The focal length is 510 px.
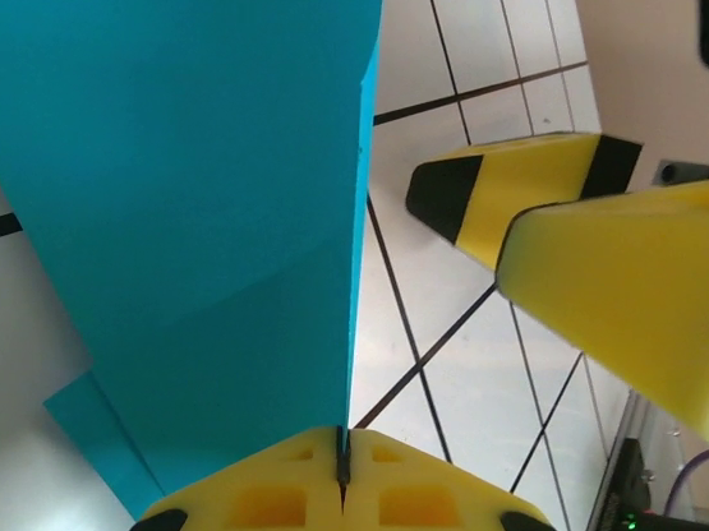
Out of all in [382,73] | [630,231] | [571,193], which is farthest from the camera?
[382,73]

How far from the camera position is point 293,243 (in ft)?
0.305

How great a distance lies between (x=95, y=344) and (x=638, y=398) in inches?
20.80

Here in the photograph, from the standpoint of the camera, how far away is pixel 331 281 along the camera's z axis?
3.69 inches

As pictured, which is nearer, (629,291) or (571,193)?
(629,291)

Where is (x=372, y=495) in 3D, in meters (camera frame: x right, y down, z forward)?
(0.002, 0.030, 0.066)

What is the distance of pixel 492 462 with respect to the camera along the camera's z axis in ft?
0.833

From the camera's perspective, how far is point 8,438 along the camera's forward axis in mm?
97

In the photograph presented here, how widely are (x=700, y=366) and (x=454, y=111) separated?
0.685 feet

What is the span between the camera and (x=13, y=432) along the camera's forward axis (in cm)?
9.8

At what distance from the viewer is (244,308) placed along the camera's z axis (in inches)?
3.82

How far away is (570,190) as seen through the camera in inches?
6.44

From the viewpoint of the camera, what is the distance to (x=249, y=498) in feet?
0.226

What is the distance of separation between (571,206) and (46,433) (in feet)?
0.370

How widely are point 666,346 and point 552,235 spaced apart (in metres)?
0.023

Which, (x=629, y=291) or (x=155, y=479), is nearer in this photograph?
(x=629, y=291)

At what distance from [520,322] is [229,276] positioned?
0.238 metres

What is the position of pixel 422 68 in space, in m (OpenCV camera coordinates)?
(0.032, -0.093, 0.240)

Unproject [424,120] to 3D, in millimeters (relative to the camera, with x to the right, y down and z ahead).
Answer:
(32, -67, 237)

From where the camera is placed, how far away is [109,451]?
108 mm

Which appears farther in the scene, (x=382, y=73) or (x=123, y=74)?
(x=382, y=73)

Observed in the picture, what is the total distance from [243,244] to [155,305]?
23 mm

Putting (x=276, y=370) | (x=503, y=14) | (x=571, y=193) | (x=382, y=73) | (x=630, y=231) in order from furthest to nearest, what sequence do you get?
(x=503, y=14) → (x=382, y=73) → (x=571, y=193) → (x=276, y=370) → (x=630, y=231)
